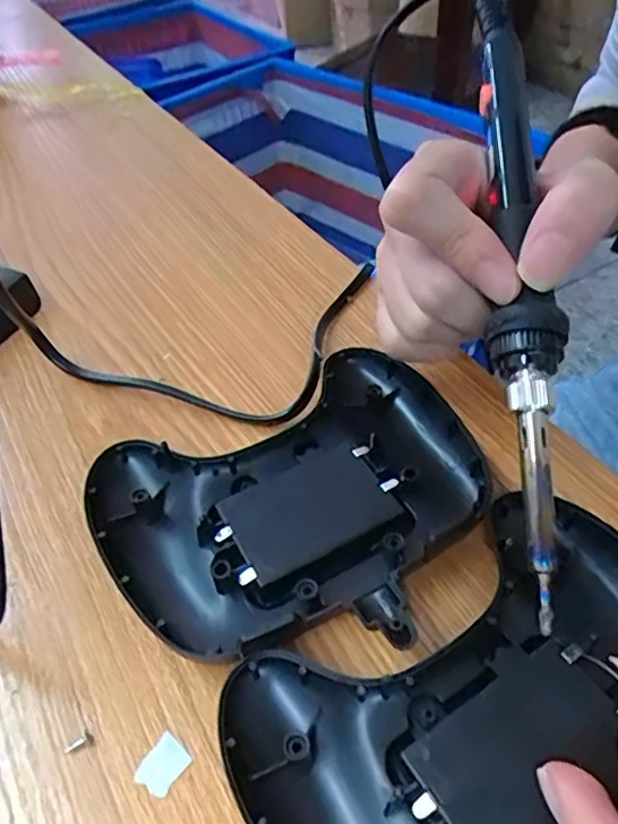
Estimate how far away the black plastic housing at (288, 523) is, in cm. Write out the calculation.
Endpoints: (85, 500), (491, 500)
Actual size ~ 13.1 cm
Size in the image = 491 - 85 = 406 px
Focal length ~ 640 px
Distance from the camera = focal length * actual size / size in the image = 640 * 13.1 / 406 = 20.7 cm
